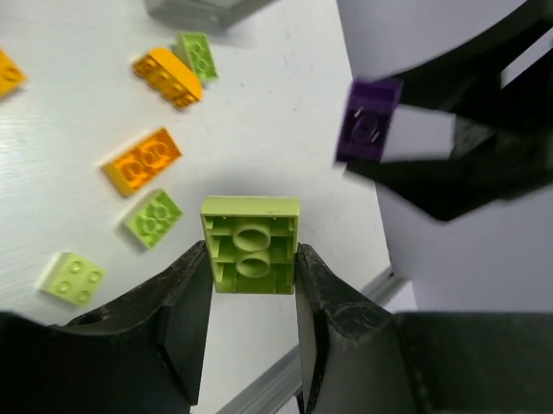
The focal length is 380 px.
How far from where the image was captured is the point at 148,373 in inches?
2.63

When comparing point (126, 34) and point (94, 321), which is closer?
point (94, 321)

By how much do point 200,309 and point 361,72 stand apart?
0.690 m

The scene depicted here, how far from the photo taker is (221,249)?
0.139 metres

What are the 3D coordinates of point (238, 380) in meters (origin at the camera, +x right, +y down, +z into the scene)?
(-0.041, 0.190, 0.408)

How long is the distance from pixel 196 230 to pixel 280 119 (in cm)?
20.4

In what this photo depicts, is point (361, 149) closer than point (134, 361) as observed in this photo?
No

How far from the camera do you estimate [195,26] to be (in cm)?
40.8

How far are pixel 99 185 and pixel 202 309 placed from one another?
0.773 feet

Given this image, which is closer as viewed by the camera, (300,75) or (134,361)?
(134,361)

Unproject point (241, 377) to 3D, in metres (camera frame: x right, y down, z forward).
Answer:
(-0.038, 0.188, 0.412)

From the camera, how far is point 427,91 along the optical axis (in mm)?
265

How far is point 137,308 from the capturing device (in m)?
0.080

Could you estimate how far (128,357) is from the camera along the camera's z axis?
2.25 inches

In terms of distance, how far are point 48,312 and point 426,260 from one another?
643mm

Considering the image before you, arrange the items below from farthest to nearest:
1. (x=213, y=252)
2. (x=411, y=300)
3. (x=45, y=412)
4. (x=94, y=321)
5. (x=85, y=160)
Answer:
(x=411, y=300)
(x=85, y=160)
(x=213, y=252)
(x=94, y=321)
(x=45, y=412)

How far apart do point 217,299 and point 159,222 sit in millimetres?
113

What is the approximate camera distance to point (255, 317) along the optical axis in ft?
1.429

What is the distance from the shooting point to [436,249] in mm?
711

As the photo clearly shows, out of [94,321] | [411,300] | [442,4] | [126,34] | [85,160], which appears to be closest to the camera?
[94,321]

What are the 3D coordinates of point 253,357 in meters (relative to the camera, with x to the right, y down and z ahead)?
(-0.026, 0.172, 0.427)

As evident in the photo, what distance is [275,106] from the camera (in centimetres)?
49.8

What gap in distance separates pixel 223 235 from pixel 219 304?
27.8cm
